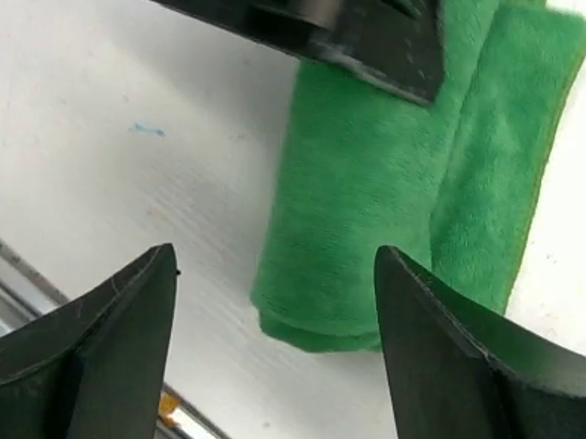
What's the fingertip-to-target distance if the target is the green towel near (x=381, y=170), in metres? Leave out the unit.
0.062
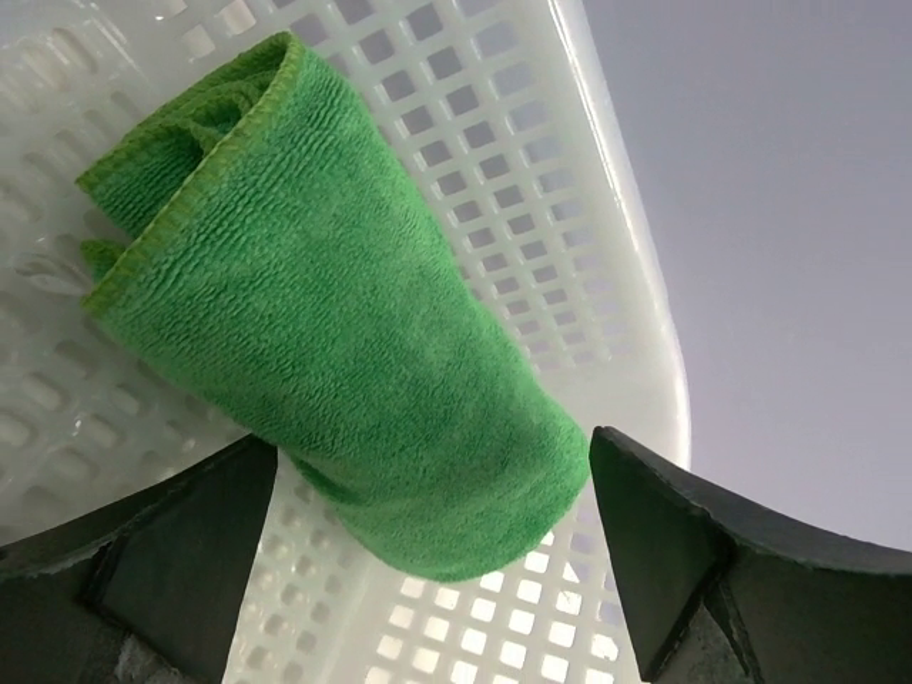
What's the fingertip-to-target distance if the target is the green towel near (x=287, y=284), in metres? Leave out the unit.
0.063
